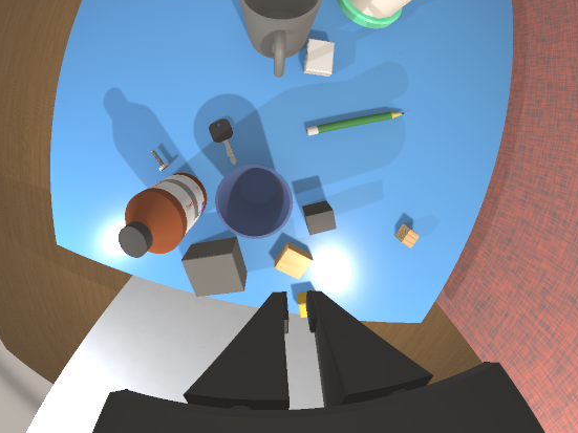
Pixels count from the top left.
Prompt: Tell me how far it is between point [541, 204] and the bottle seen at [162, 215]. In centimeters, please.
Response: about 60.9 cm

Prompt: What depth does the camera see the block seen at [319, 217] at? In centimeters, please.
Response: about 29.0 cm

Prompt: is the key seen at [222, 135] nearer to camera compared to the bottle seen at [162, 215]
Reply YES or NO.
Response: NO

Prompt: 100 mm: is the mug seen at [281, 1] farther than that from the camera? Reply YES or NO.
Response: YES

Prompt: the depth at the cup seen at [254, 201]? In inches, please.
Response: about 12.4 in

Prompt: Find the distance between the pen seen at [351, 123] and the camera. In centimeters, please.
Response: about 28.1 cm

